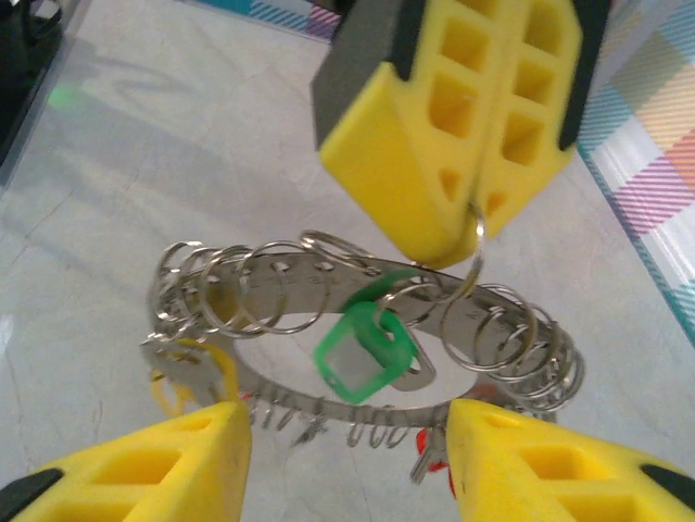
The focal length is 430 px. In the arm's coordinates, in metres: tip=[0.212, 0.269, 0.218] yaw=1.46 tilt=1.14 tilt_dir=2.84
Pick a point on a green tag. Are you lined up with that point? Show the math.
Green tag: at (361, 358)
Spot straight below the gripper: (215, 520)
Offset right in the picture ≈ 0.008 m
Offset up in the picture ≈ 0.020 m
Picture right, in the arm's axes = (cos(yaw), sin(yaw)) = (cos(1.46), sin(1.46)) = (0.111, 0.994)
Picture up, in the arm's axes = (-sin(yaw), cos(yaw)) = (-0.994, 0.111)
Move = offset right · picture right + offset up · picture up = 0.008 · (0.111, 0.994) + 0.020 · (-0.994, 0.111) = (-0.019, 0.010) m
Target = tip + move = (0.212, 0.269) + (-0.019, 0.010) = (0.193, 0.279) m
Length of the move = √((-0.019)² + 0.010²) = 0.021 m
Lined up (within 0.02 m)? 0.021 ≥ 0.02, so no
